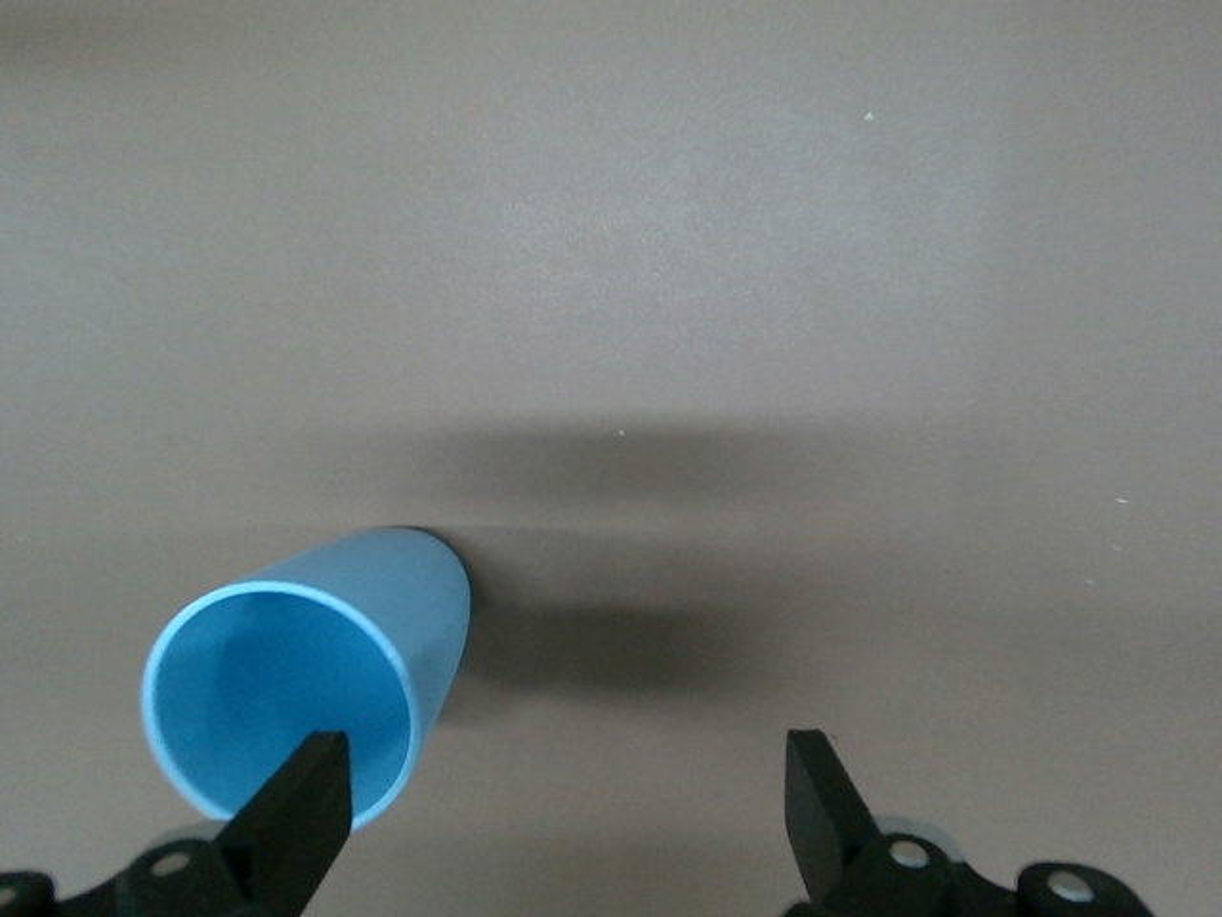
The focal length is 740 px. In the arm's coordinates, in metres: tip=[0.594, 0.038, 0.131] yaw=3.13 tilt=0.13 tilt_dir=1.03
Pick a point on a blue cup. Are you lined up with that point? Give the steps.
Blue cup: at (260, 677)
Where the gripper would land: (613, 553)
Error right in the image ≈ -0.120 m
Error up in the image ≈ -0.026 m
Image right, in the arm's axes = (cos(yaw), sin(yaw)) = (cos(3.13), sin(3.13)) = (-1.000, 0.012)
Image up, in the arm's axes = (-sin(yaw), cos(yaw)) = (-0.012, -1.000)
Move = error right * image right + error up * image up = -0.120 * (-1.000, 0.012) + (-0.026) * (-0.012, -1.000) = (0.120, 0.025) m
New position = tip + move = (0.594, 0.038) + (0.120, 0.025) = (0.714, 0.063) m
Distance to move = sqrt(0.120^2 + 0.025^2) = 0.123 m
Lined up (within 0.02 m)? 0.123 >= 0.02, so no
